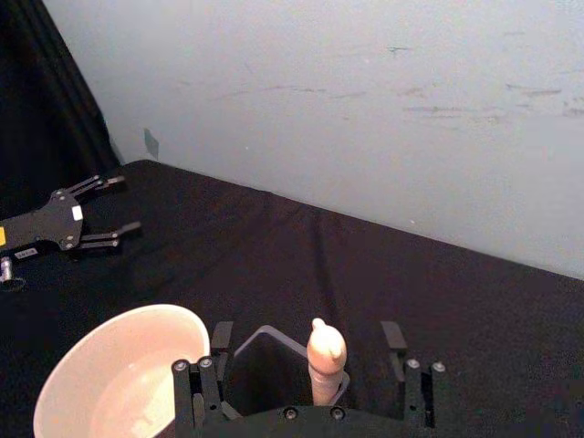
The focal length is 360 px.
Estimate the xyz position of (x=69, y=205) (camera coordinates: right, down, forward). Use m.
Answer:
(-0.235, -0.014, 0.381)

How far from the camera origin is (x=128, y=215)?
0.644m

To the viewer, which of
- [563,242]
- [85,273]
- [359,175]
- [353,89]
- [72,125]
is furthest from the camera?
[72,125]

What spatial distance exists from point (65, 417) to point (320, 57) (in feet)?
1.382

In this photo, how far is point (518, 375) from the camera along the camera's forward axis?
28.6cm

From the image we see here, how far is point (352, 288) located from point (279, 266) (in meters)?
0.099

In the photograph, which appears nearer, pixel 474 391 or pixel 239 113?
pixel 474 391

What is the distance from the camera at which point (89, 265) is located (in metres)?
0.531

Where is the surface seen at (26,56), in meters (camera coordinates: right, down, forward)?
(-0.590, -0.365, 0.797)

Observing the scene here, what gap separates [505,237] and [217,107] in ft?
1.493

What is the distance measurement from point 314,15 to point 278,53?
7.4 centimetres

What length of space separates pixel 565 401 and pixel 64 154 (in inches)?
41.62

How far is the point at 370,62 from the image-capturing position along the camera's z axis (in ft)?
1.239

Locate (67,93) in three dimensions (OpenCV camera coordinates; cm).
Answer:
(-53.1, -30.0, 84.8)

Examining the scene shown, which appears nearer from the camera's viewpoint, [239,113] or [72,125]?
[239,113]

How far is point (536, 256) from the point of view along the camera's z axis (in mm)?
374

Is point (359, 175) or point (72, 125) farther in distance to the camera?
point (72, 125)

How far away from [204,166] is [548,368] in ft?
2.021

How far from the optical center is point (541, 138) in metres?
0.313

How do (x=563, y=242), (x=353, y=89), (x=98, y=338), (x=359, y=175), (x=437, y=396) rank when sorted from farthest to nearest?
(x=359, y=175)
(x=353, y=89)
(x=563, y=242)
(x=98, y=338)
(x=437, y=396)

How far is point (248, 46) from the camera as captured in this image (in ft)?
1.563

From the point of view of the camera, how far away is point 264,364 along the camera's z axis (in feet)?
0.722

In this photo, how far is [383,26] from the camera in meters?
0.349
